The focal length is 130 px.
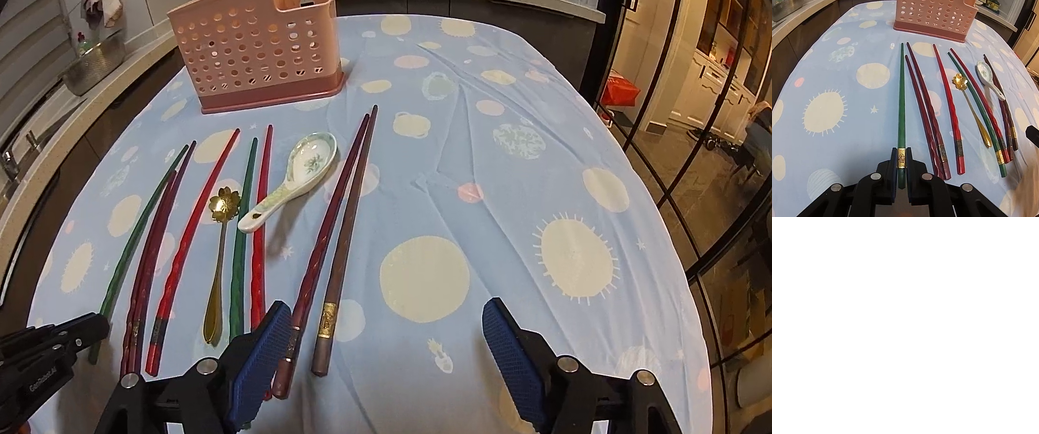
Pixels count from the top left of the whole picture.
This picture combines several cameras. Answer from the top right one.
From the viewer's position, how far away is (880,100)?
161 millimetres

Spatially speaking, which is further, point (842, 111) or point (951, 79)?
point (951, 79)

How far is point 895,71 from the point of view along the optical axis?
0.626ft

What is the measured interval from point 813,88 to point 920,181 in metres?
0.190

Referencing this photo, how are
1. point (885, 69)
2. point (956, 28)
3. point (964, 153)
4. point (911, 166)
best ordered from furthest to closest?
point (956, 28), point (885, 69), point (964, 153), point (911, 166)

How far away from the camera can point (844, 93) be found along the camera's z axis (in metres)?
0.160

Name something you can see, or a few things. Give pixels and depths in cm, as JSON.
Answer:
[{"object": "pink perforated plastic utensil holder", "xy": [935, 11], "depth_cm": 22.1}, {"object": "long green lacquered chopstick", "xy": [901, 107], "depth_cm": 15.8}]

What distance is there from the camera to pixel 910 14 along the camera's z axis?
236mm

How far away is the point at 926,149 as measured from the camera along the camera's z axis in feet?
0.444

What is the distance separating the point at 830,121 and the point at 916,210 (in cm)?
13.8

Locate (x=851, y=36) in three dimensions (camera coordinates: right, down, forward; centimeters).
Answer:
(-11.8, -16.3, 24.2)

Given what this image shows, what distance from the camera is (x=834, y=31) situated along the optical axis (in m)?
0.257

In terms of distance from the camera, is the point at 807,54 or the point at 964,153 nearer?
the point at 964,153

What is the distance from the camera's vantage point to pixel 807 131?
0.127 m

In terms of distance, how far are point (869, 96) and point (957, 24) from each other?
0.266 meters

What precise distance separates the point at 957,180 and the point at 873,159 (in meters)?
0.094

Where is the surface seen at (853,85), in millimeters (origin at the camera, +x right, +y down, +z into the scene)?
(-72, -34, 170)

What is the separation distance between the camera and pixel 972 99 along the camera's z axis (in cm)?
18.3
